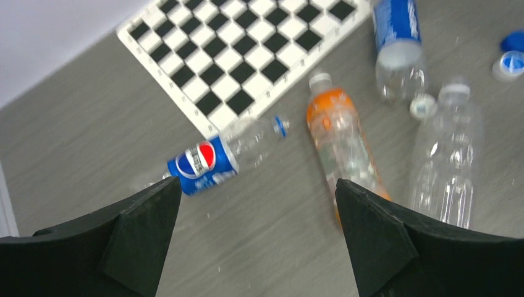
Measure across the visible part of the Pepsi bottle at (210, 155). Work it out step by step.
Actual size ~ 6.2 cm
Opposite edges: (203, 141), (225, 180)
Size in pixels = sqrt((225 - 203)**2 + (180 - 141)**2) = 45 px
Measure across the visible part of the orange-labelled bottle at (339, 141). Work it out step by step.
Actual size ~ 5.5 cm
Opposite edges: (318, 150), (362, 133)
Size in pixels = sqrt((362 - 318)**2 + (150 - 133)**2) = 47 px
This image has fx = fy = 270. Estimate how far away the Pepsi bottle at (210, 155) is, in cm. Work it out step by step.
Depth = focal length * actual size / size in pixels = 270 * 6.2 / 45 = 37.2 cm
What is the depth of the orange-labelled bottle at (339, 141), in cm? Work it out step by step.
Depth = focal length * actual size / size in pixels = 270 * 5.5 / 47 = 31.6 cm
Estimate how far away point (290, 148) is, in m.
0.382
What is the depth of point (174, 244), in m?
0.377
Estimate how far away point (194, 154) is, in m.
0.343
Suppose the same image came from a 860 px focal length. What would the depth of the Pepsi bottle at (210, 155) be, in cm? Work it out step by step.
Depth = focal length * actual size / size in pixels = 860 * 6.2 / 45 = 118.5 cm
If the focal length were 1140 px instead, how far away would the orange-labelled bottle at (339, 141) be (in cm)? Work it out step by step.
Depth = focal length * actual size / size in pixels = 1140 * 5.5 / 47 = 133.4 cm
